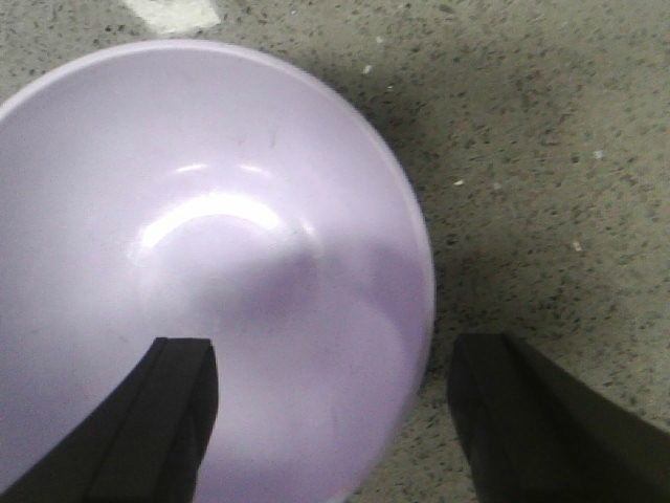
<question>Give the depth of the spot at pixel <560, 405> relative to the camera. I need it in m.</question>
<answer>0.082 meters.</answer>
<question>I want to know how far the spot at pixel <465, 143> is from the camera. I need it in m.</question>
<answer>0.195 meters.</answer>
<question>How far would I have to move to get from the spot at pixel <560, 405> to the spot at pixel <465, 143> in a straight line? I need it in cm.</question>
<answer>12.9 centimeters.</answer>
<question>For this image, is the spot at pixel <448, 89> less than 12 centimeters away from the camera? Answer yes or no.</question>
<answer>No.</answer>
